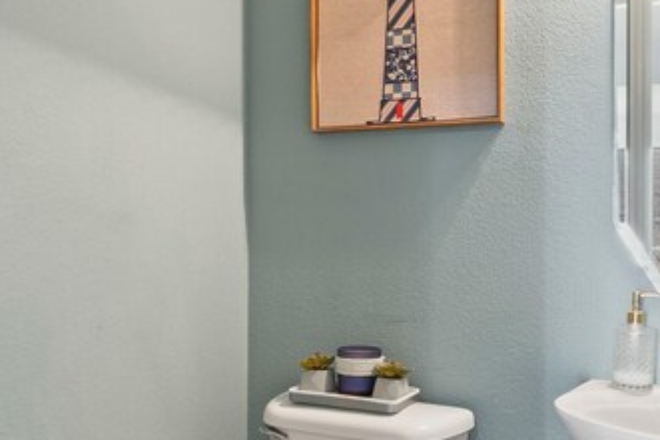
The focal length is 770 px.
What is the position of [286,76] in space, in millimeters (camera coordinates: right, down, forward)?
(-103, -348, 1894)

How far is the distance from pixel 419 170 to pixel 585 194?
0.37 meters

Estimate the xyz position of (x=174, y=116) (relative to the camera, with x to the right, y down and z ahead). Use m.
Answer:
(-0.33, -0.22, 1.68)

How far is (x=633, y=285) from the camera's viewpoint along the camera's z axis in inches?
59.5

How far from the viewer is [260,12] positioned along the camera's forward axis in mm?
1928

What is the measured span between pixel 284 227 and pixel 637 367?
874 millimetres

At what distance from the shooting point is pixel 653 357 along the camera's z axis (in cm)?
144

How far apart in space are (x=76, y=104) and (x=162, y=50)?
0.28 m

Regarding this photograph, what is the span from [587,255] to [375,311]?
0.50 metres

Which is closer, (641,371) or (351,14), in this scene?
(641,371)

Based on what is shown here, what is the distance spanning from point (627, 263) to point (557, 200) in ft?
0.64

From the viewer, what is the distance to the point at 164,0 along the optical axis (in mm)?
1659

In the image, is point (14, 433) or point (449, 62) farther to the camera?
point (449, 62)

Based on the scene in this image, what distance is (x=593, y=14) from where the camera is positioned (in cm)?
157

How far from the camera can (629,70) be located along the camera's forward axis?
1.53 metres

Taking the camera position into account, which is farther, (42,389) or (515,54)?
(515,54)

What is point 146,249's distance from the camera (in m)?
1.59

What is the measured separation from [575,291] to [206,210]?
835 mm

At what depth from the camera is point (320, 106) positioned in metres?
1.83

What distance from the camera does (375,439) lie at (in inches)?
59.0

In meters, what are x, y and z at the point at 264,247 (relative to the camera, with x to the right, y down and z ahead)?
(-0.16, 0.07, 1.90)
